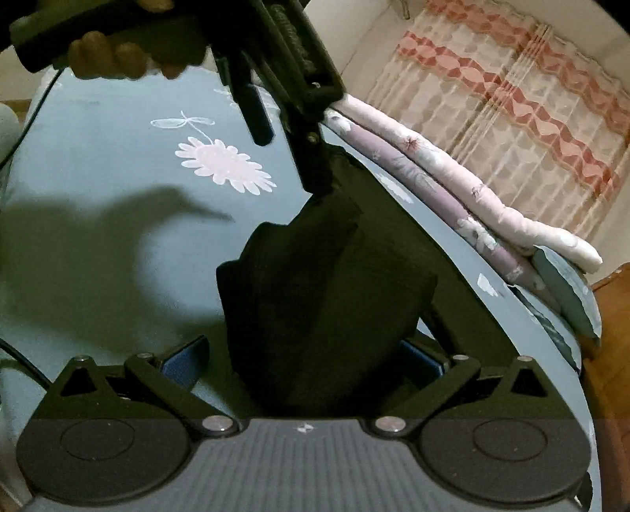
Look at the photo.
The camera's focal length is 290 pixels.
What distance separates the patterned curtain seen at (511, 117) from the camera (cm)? 165.0 centimeters
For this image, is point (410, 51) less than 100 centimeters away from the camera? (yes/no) no
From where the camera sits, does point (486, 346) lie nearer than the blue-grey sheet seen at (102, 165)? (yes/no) no
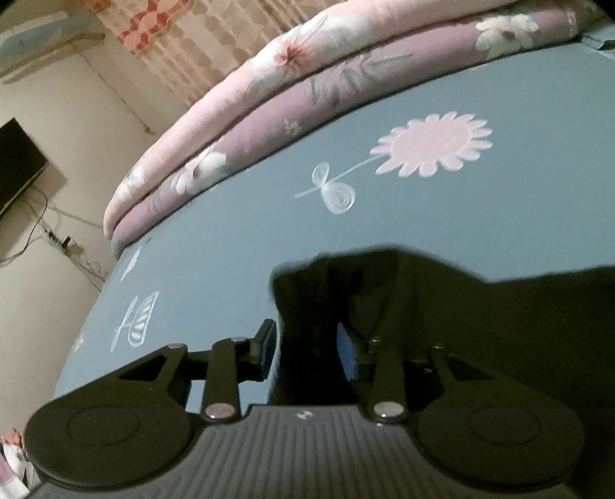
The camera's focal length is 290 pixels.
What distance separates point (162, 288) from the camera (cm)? 43.1 centimeters
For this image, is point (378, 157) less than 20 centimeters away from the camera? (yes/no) no
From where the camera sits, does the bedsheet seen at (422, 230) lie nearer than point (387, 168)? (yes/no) yes
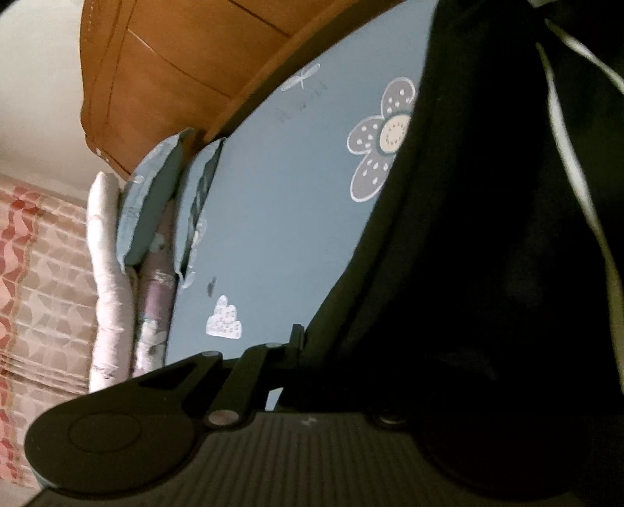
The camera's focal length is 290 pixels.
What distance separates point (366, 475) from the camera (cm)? 4.0 centimeters
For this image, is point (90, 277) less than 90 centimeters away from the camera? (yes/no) no
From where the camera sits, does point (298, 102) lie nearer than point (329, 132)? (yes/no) no
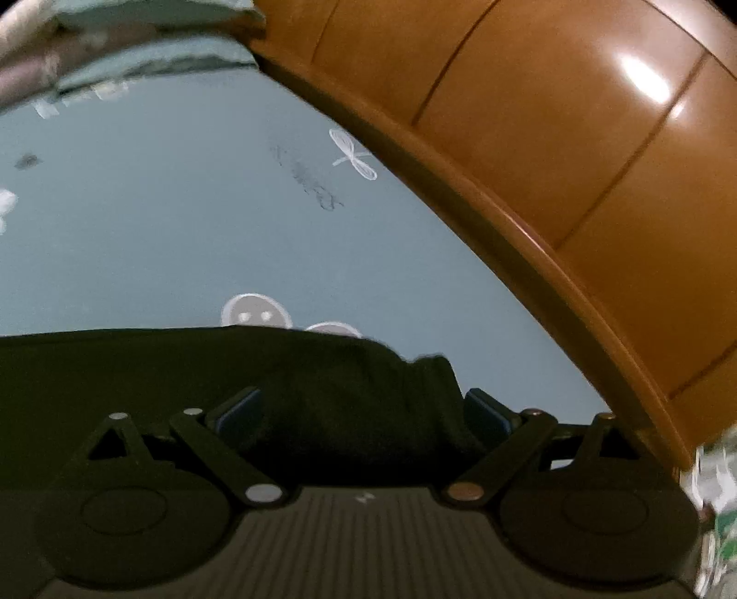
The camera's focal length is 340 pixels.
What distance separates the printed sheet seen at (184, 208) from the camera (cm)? 28.2 centimeters
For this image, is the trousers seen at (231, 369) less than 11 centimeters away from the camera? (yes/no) no
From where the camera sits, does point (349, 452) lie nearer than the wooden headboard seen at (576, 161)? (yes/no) yes
